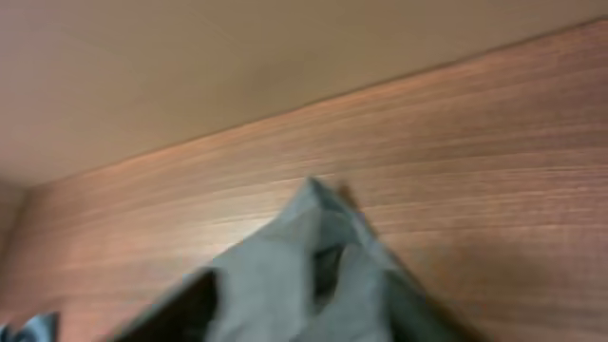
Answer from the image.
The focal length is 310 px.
Q1. Checking: how far is the surface at <82, 216> from the surface at <526, 223> (cm)? Leave out the unit.
A1. 69.0

Q2. Is the surface at <378, 276> less than 60 centimeters from the camera? True or false?
A2. true

Q3. The surface at <99, 317> and the surface at <291, 246>: distance (cm)? Leave out the unit.
A3. 35.0

